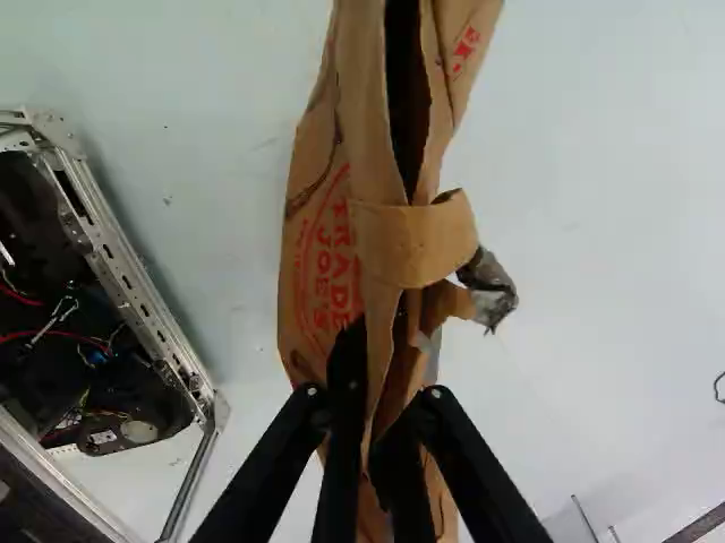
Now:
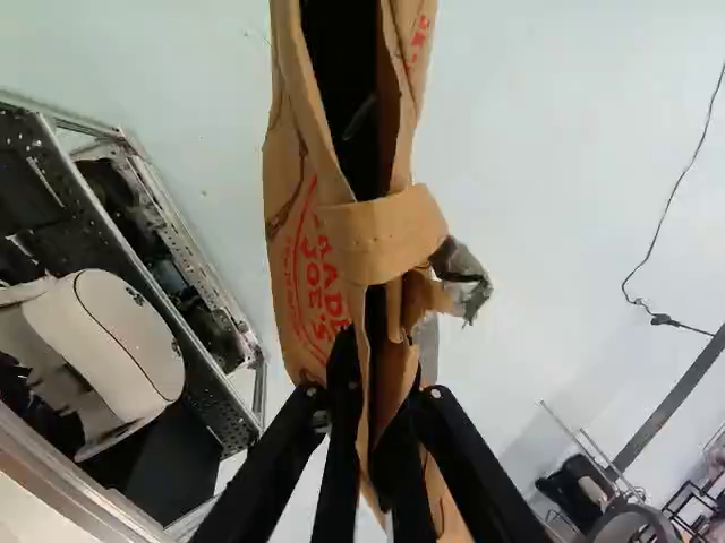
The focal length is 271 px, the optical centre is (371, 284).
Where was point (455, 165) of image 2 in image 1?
[528, 202]
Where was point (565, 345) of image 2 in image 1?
[620, 442]
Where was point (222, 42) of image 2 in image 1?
out of view
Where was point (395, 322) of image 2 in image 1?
moved
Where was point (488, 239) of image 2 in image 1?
[553, 306]
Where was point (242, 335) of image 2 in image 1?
[193, 392]
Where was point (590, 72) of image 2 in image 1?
out of view
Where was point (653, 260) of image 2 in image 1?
out of view
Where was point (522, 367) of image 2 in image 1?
[558, 458]
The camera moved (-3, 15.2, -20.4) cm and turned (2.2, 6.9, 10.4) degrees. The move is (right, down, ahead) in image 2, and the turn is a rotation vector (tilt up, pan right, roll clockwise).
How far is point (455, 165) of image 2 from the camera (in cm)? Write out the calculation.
Match in image 1: (528, 202)
Lens distortion: small
Corrected for the turn = (528, 202) rotated by (-2.2, -6.9, -10.4) degrees = (471, 195)
Disparity in y = 195 - 165 = 30 px
Pixels from centre = 195 - 284 = -89 px
Depth = (focal length · move down - pixels from centre · move ahead) / disparity = (271 · 15.2 - (-89) · (-20.4)) / 30 = (4119.2 - 1815.6) / 30 = 2303.6 / 30 = 76.8 cm
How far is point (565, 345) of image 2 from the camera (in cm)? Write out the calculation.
Match in image 1: (620, 442)
Lens distortion: too large to triangulate
Estimated depth ≈ 118.4 cm
